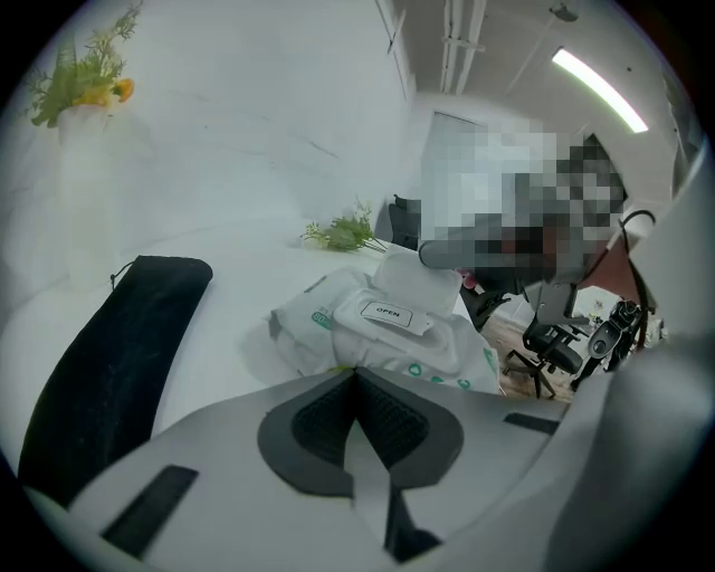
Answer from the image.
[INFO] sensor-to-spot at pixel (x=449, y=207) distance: 1922 mm
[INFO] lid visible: Yes
